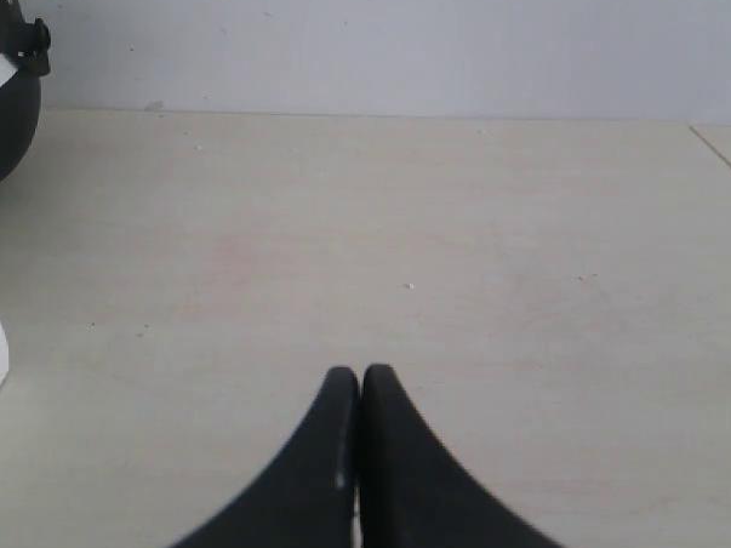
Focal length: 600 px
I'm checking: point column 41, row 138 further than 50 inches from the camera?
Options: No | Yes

No

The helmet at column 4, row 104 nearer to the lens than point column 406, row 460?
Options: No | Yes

No

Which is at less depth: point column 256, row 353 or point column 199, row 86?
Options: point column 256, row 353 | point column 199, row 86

point column 256, row 353

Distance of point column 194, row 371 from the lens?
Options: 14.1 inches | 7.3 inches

14.1 inches

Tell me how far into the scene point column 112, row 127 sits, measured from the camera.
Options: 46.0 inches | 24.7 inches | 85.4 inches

24.7 inches

